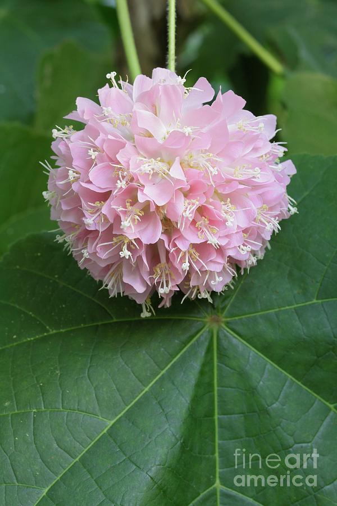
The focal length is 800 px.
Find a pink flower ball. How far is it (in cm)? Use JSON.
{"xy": [167, 188], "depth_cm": 37.6}
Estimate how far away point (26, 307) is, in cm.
43.4
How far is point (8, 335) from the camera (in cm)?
42.7
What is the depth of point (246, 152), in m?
0.387
